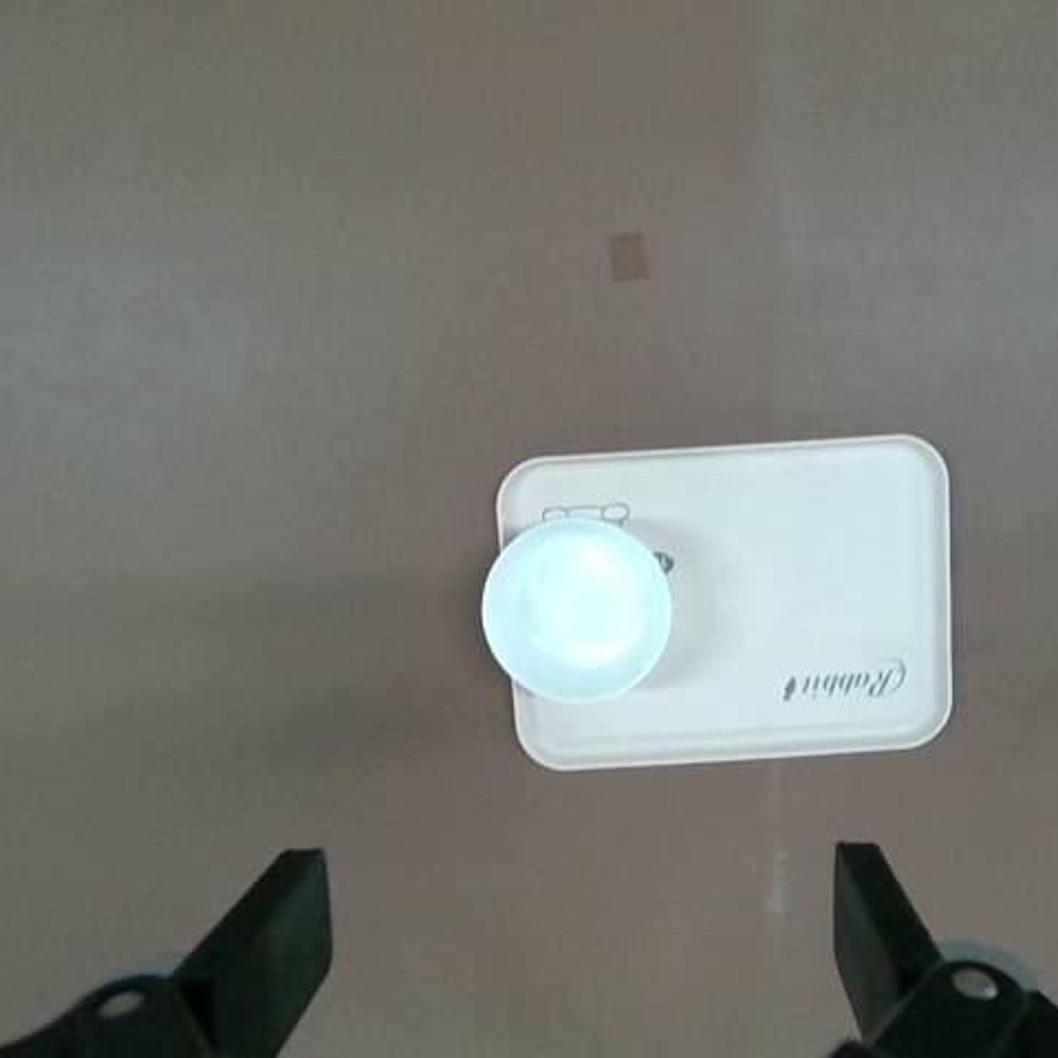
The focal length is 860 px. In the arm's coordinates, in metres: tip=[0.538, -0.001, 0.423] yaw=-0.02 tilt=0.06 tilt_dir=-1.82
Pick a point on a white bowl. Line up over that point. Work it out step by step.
White bowl: at (576, 605)
Spot straight below the gripper: (632, 546)
Gap right in the picture ≈ -0.039 m
Gap up in the picture ≈ -0.045 m
Picture right, in the arm's axes = (cos(yaw), sin(yaw)) = (cos(-0.02), sin(-0.02)) = (1.000, -0.020)
Picture up, in the arm's axes = (-sin(yaw), cos(yaw)) = (0.020, 1.000)
Move = gap right × picture right + gap up × picture up = -0.039 × (1.000, -0.020) + (-0.045) × (0.020, 1.000) = (-0.040, -0.044) m
New position = tip + move = (0.538, -0.001) + (-0.040, -0.044) = (0.498, -0.045) m
Length of the move = √((-0.040)² + (-0.044)²) = 0.059 m
Lined up before moving (within 0.02 m)? 0.059 ≥ 0.02, so no
